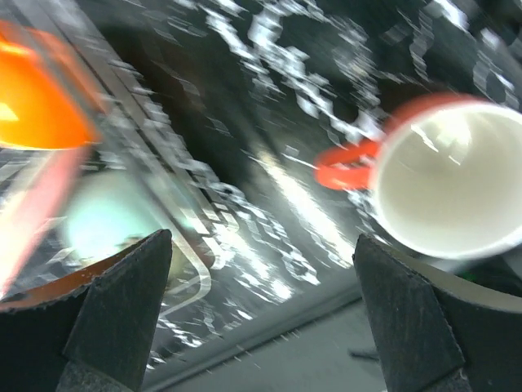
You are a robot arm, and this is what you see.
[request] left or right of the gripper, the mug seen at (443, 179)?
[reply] right
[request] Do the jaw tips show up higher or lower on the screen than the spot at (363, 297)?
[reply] higher
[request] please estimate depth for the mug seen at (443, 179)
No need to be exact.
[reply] 0.23 meters
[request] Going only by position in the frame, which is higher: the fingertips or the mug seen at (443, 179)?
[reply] the mug seen at (443, 179)
